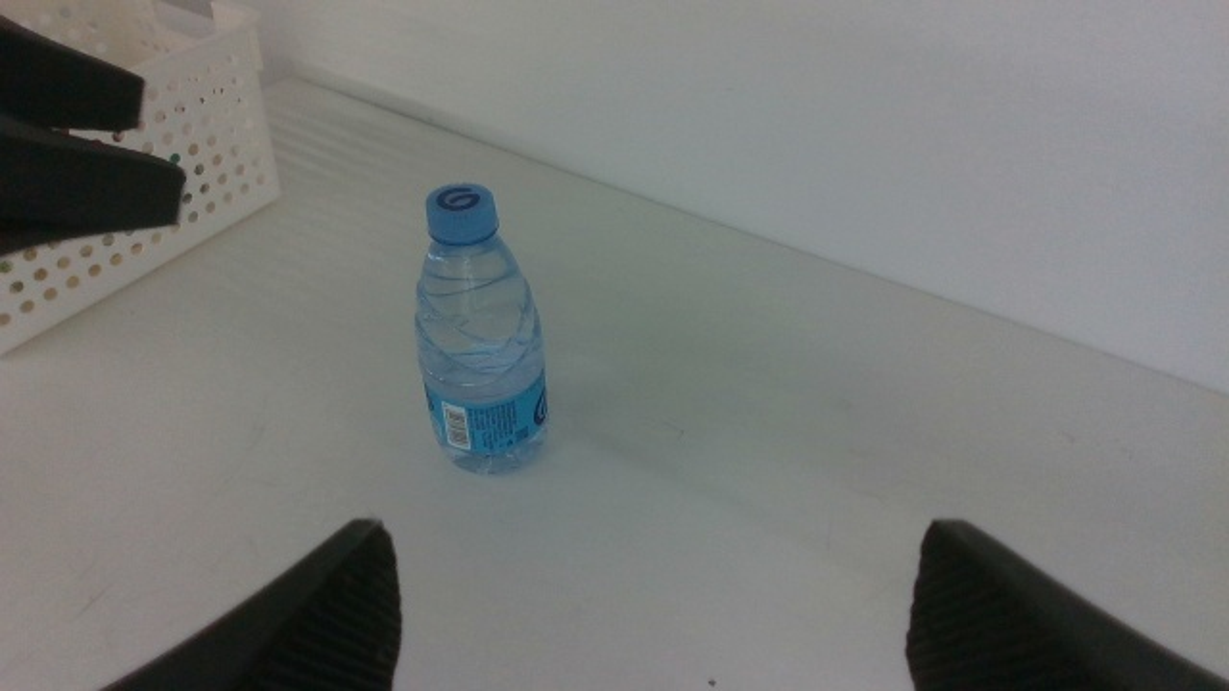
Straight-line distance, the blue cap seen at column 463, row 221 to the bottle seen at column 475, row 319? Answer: 2.0 inches
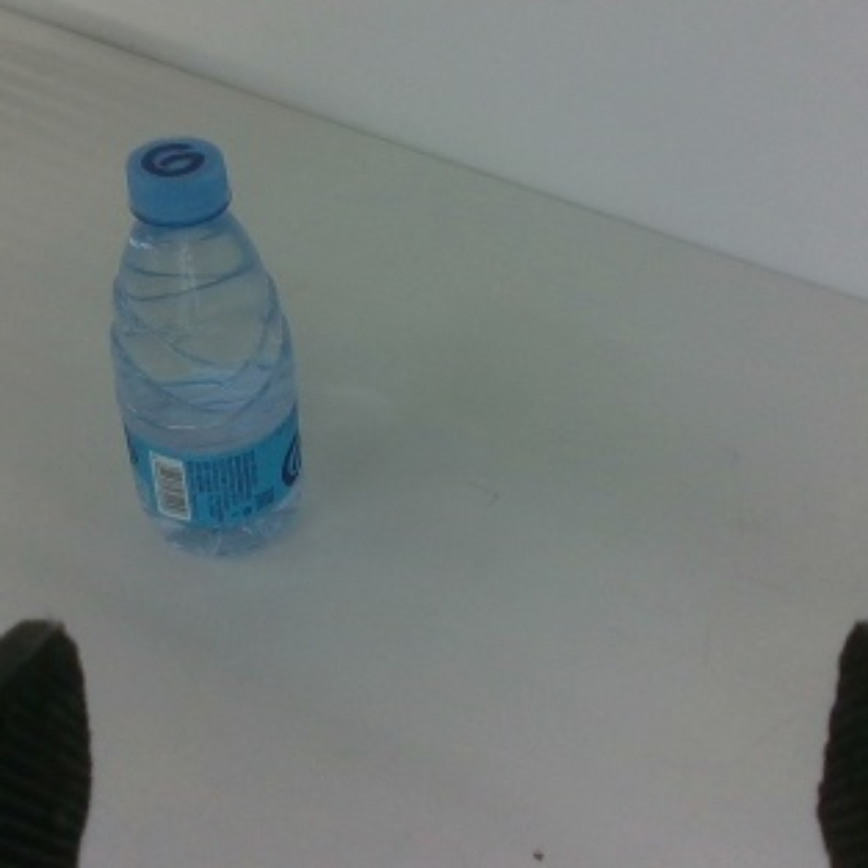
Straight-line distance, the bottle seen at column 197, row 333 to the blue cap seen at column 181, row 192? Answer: 2.0 inches
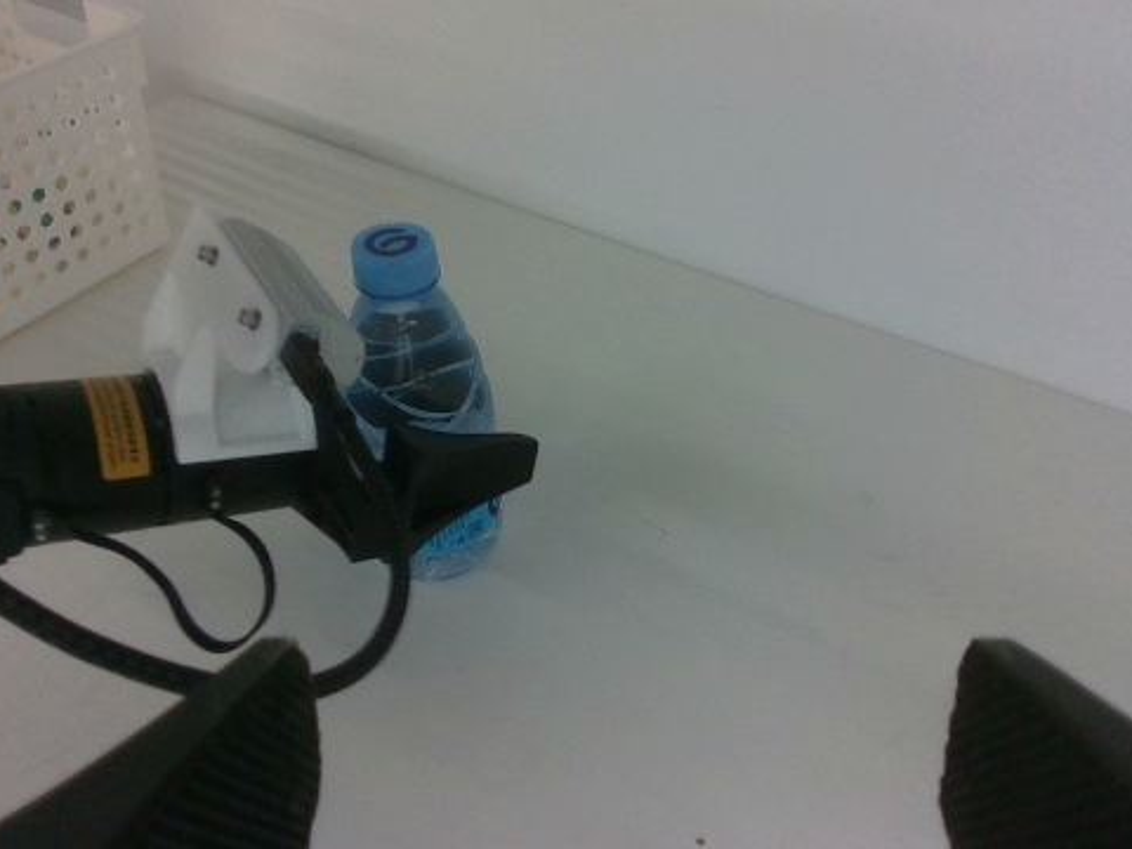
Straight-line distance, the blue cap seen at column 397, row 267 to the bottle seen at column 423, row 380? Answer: 1.9 inches
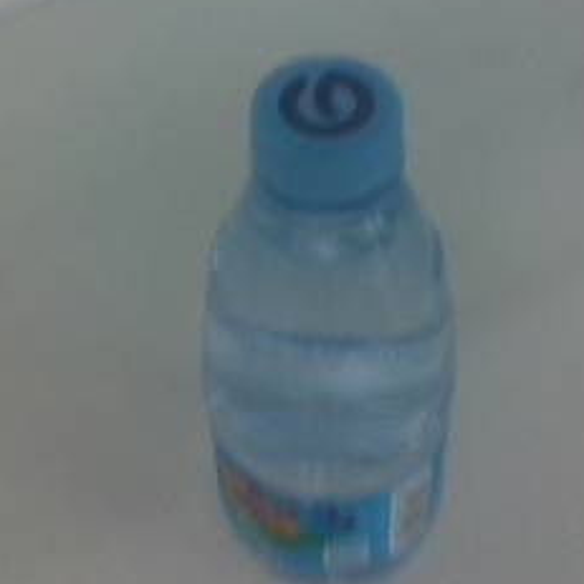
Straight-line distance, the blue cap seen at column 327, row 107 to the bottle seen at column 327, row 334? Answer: 2.0 inches
